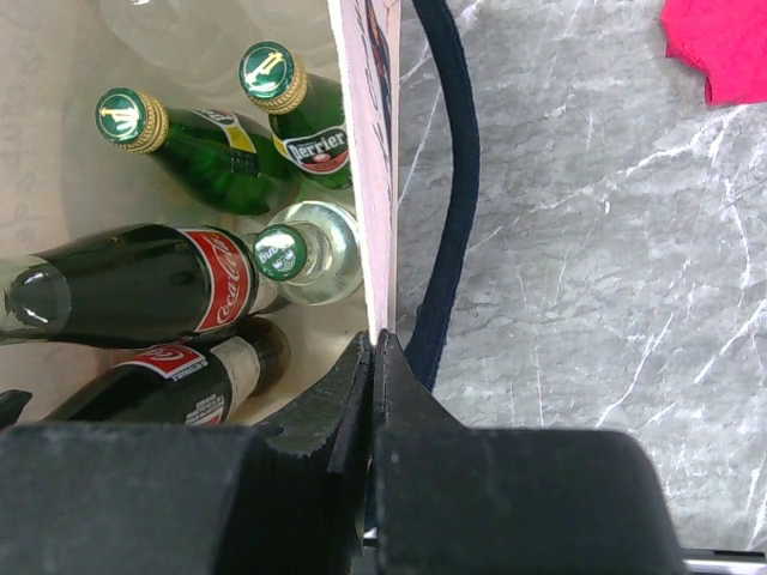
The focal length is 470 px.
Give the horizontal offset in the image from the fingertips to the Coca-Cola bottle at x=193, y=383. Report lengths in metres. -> left: 0.101 metres
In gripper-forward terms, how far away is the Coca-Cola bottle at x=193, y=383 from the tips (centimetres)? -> 3.6 centimetres
